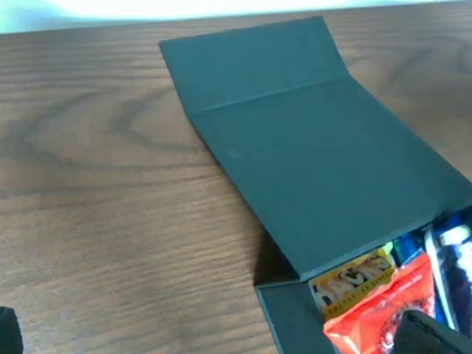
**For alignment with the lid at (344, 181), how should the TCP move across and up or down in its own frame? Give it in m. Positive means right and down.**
0.117, 0.074

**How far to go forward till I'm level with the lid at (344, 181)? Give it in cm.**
23.7

